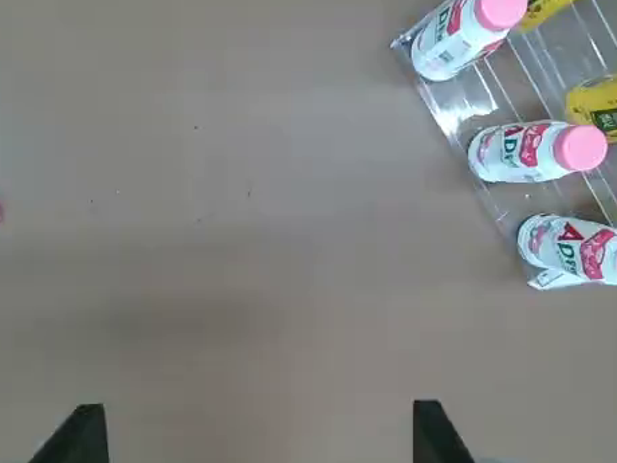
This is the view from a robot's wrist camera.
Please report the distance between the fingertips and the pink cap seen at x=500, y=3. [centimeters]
40
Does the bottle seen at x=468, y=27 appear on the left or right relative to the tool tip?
right
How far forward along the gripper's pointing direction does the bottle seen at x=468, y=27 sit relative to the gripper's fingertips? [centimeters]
32
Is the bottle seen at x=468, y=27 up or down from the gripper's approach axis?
up
